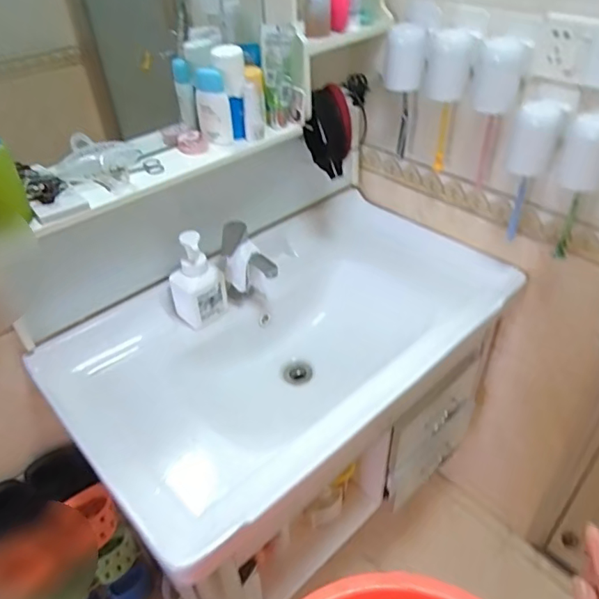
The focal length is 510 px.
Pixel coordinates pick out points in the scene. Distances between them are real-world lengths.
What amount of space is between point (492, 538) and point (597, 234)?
929mm

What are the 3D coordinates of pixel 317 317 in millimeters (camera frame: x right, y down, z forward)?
(37, 37, 1061)

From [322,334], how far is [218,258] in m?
0.260

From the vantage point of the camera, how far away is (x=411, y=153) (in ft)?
3.491

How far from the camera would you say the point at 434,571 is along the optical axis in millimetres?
1388

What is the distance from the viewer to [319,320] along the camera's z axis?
105.9 centimetres

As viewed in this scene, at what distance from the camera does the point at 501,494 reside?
1.363 m

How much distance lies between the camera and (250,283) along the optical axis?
3.342 ft

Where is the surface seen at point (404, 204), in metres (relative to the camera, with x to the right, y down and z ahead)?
(0.236, -0.214, 1.156)

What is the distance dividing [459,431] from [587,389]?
288mm

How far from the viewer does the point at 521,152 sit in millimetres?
822

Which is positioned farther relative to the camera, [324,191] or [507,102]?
[324,191]

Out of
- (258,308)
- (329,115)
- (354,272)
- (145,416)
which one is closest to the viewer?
(145,416)

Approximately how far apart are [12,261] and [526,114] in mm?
808

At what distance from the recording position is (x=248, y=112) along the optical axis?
83.4 cm

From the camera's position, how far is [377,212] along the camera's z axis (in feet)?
3.908

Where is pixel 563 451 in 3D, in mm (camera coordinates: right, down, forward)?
(587, 339, 1142)

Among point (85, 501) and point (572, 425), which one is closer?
point (85, 501)

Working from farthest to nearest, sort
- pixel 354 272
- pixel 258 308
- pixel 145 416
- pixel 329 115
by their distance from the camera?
pixel 354 272 → pixel 258 308 → pixel 329 115 → pixel 145 416

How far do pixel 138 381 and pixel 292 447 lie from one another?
29.4 cm

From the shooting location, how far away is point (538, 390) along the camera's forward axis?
3.631ft

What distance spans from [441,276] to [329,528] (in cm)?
58.0

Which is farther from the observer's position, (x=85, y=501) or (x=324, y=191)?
(x=324, y=191)
